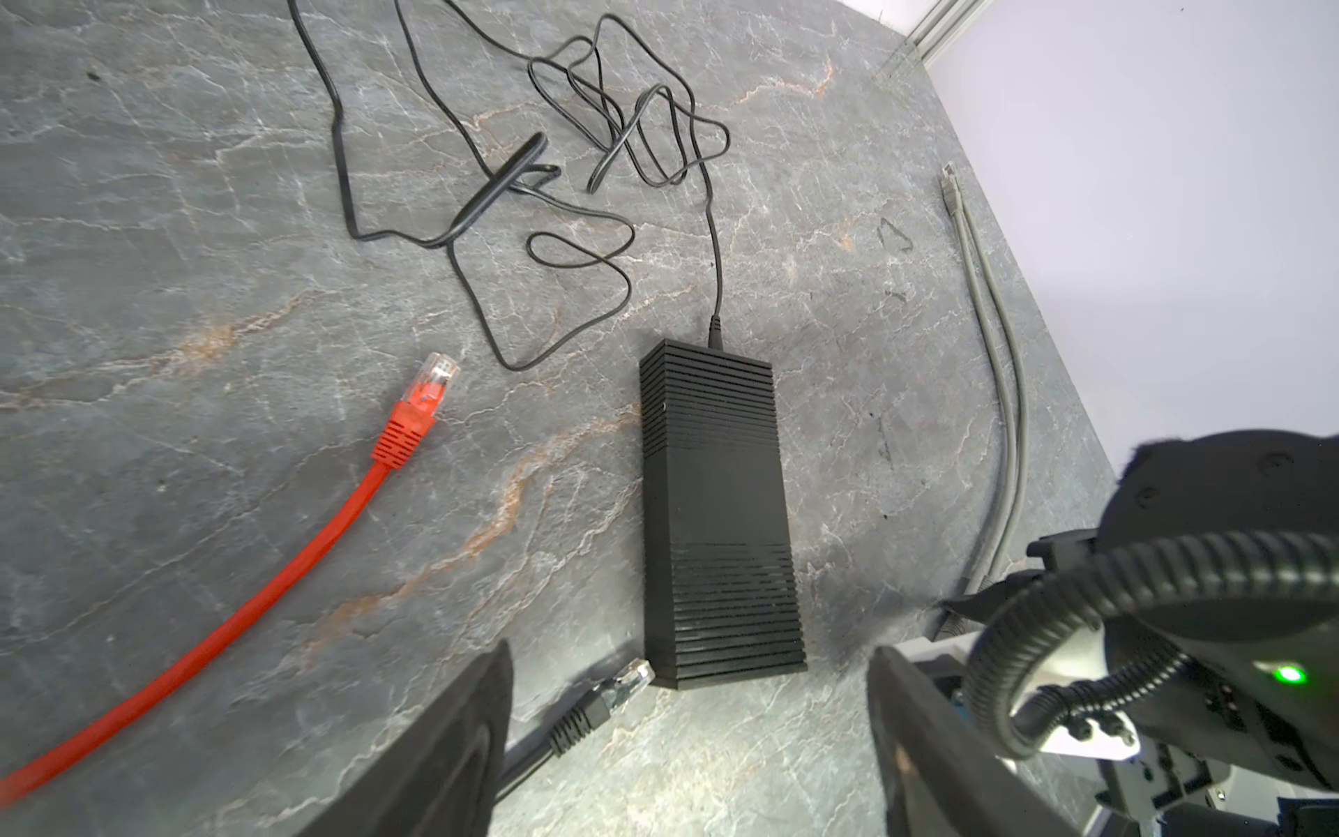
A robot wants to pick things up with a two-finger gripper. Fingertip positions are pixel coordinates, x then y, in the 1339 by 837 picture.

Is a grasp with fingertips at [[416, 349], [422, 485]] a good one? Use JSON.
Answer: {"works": false, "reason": "slips"}

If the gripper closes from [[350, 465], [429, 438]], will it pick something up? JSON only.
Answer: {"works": false, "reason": "finger_hits_object"}

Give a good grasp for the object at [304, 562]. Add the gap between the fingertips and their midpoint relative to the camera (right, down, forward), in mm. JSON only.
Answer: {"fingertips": [[359, 428], [423, 473]], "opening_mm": 27, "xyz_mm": [-106, 14, 175]}

